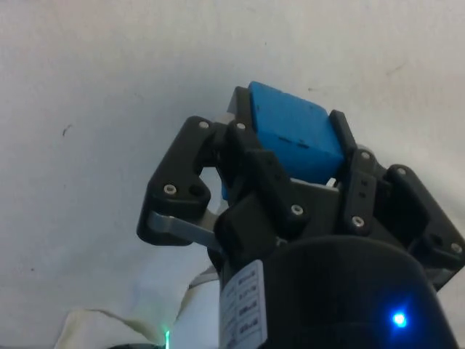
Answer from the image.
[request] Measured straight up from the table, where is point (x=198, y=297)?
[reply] It's 33 mm up.
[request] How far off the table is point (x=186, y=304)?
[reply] It's 34 mm up.
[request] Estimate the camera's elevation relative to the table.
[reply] The camera is at 351 mm.
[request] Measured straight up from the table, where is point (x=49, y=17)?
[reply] Its height is 0 mm.
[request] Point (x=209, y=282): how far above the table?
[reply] It's 20 mm up.
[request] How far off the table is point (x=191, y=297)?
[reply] Its height is 30 mm.
